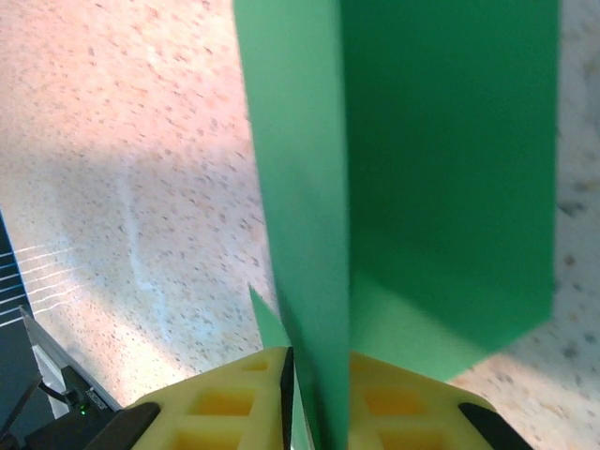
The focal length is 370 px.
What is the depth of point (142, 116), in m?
0.18
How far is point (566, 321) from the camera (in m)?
0.09
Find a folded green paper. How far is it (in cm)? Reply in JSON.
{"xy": [441, 169], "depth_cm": 8.9}
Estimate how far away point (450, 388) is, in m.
0.07
